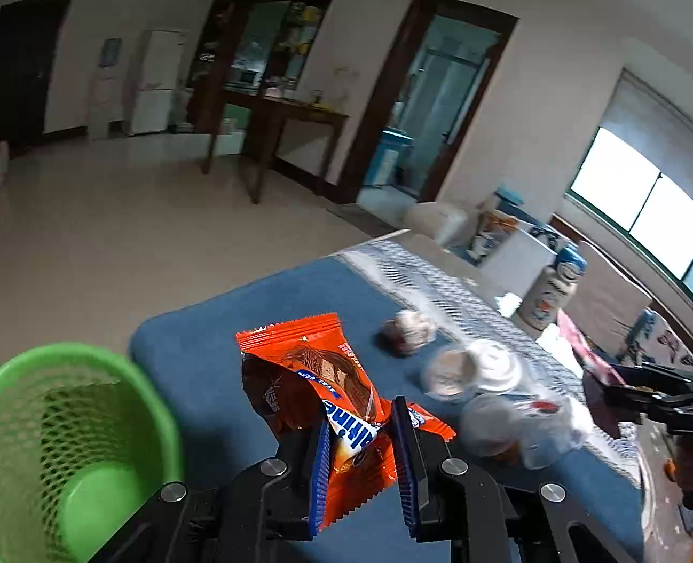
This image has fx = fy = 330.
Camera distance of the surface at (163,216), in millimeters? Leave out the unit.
1806
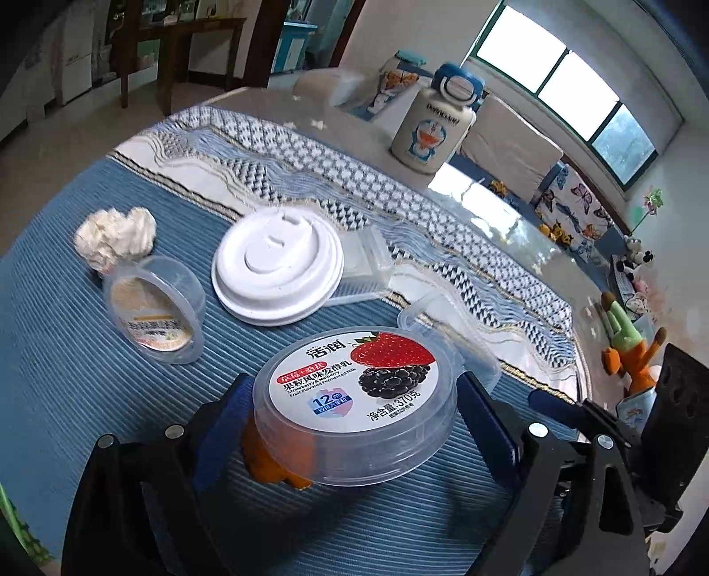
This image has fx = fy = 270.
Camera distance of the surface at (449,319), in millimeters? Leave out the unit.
227
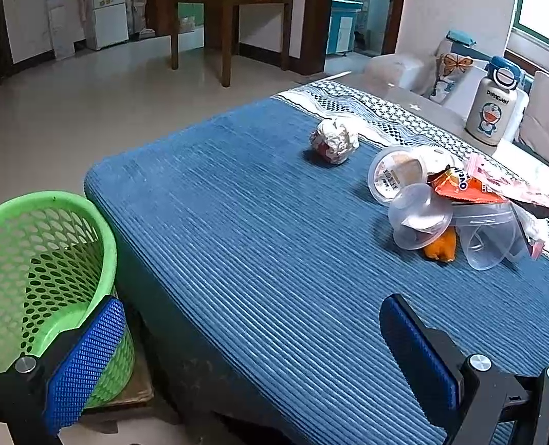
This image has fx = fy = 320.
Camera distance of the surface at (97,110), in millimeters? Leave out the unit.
1934
